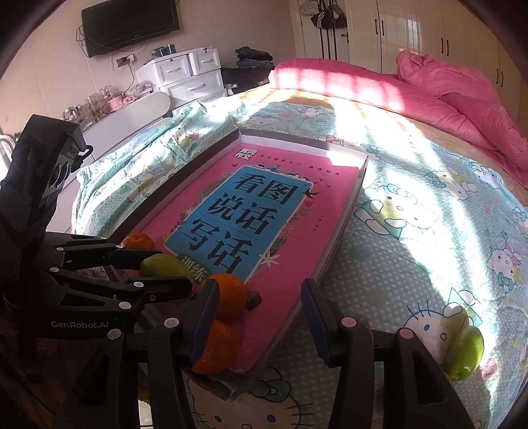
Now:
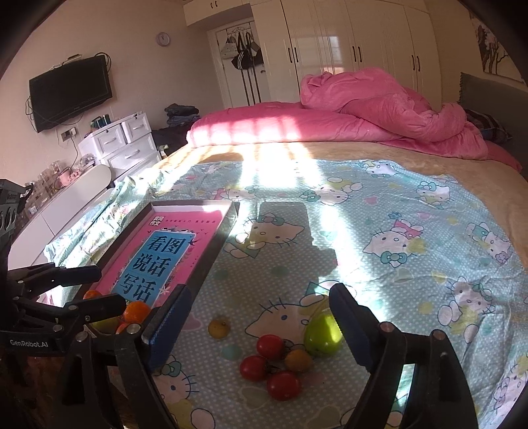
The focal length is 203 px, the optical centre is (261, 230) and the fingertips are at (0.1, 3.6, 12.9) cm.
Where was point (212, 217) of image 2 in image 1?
[334, 167]
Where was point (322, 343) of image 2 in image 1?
[468, 367]
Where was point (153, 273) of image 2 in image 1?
[246, 226]
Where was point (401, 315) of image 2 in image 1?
[504, 345]
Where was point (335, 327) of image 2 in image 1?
[481, 352]
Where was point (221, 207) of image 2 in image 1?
[350, 157]
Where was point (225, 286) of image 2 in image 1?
[367, 272]
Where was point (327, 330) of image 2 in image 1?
[477, 355]
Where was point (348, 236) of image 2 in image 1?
[475, 243]
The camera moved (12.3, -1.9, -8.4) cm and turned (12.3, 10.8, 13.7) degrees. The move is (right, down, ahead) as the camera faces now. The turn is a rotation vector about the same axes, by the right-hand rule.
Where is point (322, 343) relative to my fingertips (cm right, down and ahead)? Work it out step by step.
Match in image 1: (468, 367)
Lens distortion: too large to triangulate
Depth ≈ 16.0 cm
Right of the camera ≈ 5.6 cm
Down from the camera ≈ 10.3 cm
Offset = (right, down, depth) - fingertips = (5.6, 10.3, 16.0) - (0.1, 3.6, 12.9) = (5.5, 6.7, 3.1) cm
Would closing now pinch that exact spot? no
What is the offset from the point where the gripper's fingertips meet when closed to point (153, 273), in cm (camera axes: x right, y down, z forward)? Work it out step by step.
Match in image 1: (246, 226)
Lens distortion: too large to triangulate
Depth ≈ 28.5 cm
Right of the camera ≈ -17.3 cm
Down from the camera ≈ 6.7 cm
Offset = (right, down, depth) - fingertips = (-17.3, 6.7, 28.5) - (0.1, 3.6, 12.9) = (-17.4, 3.1, 15.6) cm
Would closing now pinch that exact spot? no
